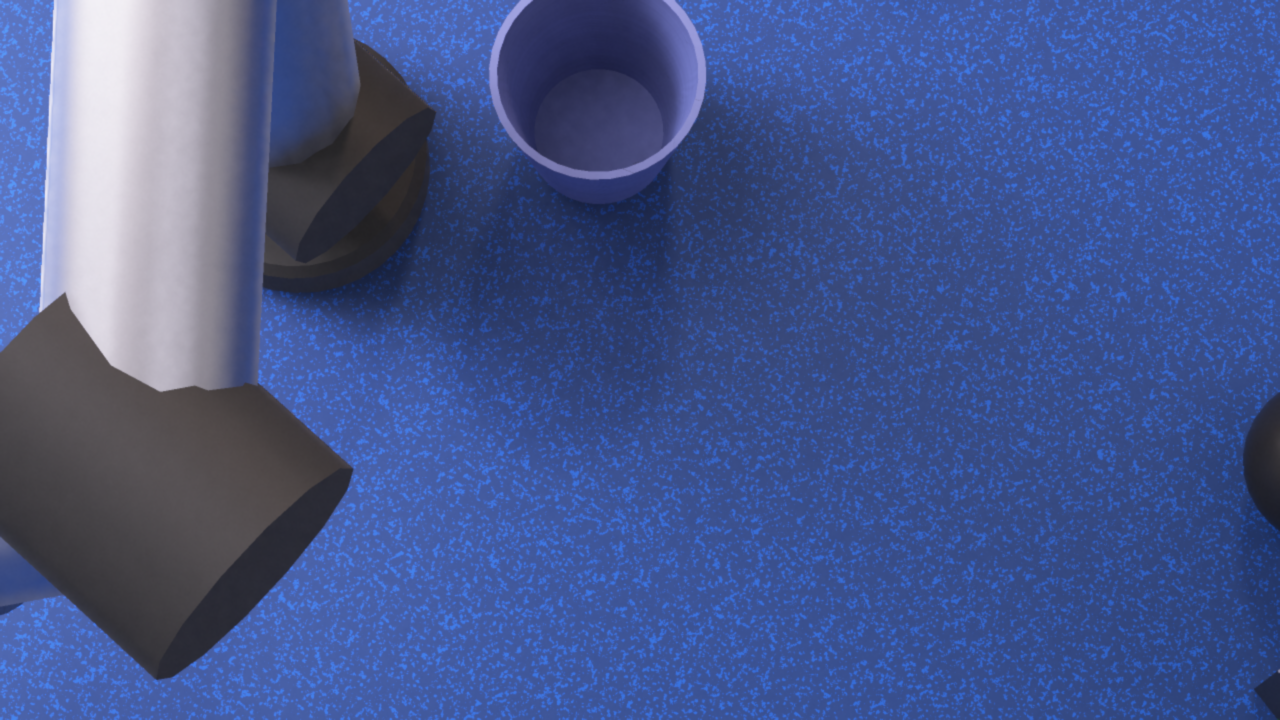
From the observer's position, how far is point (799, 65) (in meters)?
1.65

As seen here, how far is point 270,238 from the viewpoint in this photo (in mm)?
1595

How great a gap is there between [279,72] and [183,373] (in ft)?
1.06

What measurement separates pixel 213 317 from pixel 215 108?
0.06 m

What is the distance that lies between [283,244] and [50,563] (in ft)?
1.48

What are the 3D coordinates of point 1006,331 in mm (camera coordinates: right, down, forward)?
(146, -11, 1625)

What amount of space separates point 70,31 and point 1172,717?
661 millimetres

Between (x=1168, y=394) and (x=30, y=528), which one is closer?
(x=30, y=528)

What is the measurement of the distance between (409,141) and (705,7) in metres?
0.16

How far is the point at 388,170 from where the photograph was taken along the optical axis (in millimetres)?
1554

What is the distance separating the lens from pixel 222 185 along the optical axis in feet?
3.57

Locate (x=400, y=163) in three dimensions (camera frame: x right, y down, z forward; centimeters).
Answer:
(-9.2, -7.5, 156.2)

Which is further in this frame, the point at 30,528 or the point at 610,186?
the point at 610,186

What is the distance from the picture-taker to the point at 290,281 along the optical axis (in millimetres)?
1602

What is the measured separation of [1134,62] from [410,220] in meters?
0.30

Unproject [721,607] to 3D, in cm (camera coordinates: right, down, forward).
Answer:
(3.2, 9.7, 160.3)

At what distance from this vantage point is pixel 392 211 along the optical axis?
5.241ft

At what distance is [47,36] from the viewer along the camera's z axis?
5.402 ft

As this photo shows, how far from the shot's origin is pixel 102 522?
1077 mm

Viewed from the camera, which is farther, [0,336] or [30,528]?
[0,336]

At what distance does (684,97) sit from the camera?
62.29 inches
